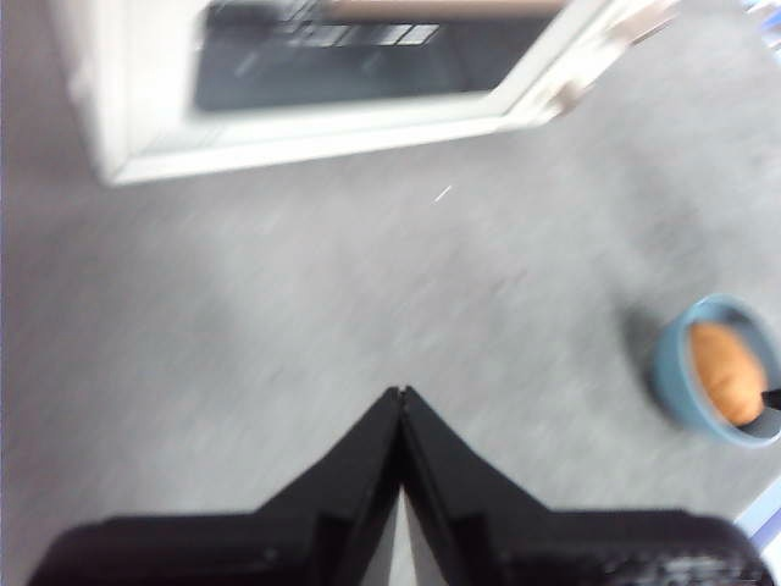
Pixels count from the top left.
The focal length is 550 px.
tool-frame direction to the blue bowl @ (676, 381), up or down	down
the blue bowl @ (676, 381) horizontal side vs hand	right
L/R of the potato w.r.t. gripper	right
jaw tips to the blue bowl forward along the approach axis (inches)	11
